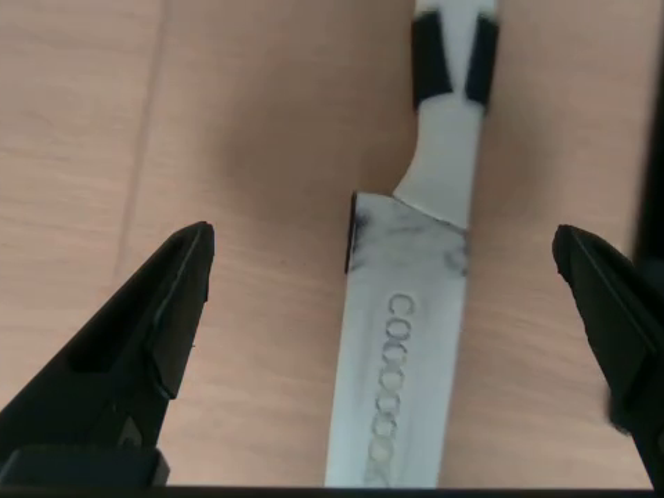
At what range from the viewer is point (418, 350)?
0.588 feet

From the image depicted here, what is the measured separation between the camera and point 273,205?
0.199 meters

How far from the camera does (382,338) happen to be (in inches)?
7.11

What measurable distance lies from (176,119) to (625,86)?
0.197 metres

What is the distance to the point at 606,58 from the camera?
192 mm

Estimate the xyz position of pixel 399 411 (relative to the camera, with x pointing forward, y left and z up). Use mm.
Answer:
(179, -27, -65)

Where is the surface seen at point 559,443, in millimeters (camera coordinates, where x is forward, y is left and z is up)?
(191, -98, -84)

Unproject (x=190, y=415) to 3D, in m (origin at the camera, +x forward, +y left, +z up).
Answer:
(0.198, 0.061, -0.072)

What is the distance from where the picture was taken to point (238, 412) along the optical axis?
198mm

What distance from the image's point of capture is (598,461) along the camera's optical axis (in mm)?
191

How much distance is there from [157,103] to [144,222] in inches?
2.07

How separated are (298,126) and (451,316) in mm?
104

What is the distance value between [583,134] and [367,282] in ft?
0.376

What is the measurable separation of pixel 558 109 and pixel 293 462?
19.1 cm

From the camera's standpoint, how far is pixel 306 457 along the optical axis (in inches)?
7.70

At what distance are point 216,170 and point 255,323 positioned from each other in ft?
0.224

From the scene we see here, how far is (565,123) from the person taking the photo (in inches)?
7.56

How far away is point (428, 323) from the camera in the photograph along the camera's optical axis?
7.06 inches
